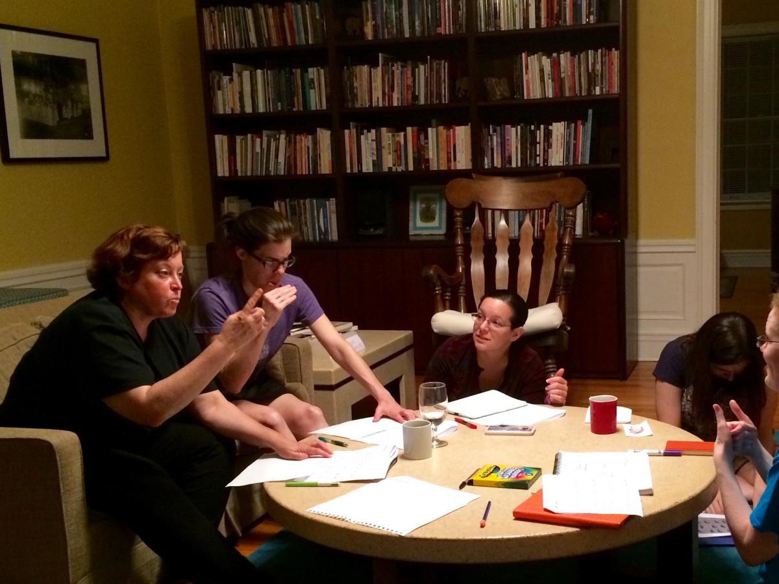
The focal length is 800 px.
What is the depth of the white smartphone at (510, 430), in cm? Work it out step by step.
Opposite edges: (485, 430), (535, 430)
Real size parallel to the image plane ≈ 12.2 cm
Apparent size = 535 - 485 = 50 px
Distance from the camera = focal length × real size / apparent size = 800 × 12.2 / 50 = 195.2 cm
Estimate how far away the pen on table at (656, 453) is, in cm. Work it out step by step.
Opposite edges: (629, 451), (682, 452)
Real size parallel to the image plane ≈ 11.5 cm
Apparent size = √((682 - 629)² + (452 - 451)²) = 53 px
Distance from the camera = focal length × real size / apparent size = 800 × 11.5 / 53 = 173.6 cm
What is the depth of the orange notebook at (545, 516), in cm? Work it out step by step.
Opposite edges: (518, 505), (628, 519)
Real size parallel to the image plane ≈ 19.2 cm
Apparent size = √((628 - 518)² + (519 - 505)²) = 111 px
Distance from the camera = focal length × real size / apparent size = 800 × 19.2 / 111 = 138.4 cm
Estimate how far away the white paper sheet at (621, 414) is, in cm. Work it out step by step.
Opposite edges: (585, 414), (632, 415)
Real size parallel to the image plane ≈ 11.7 cm
Apparent size = √((632 - 585)² + (415 - 414)²) = 47 px
Distance from the camera = focal length × real size / apparent size = 800 × 11.7 / 47 = 199.1 cm
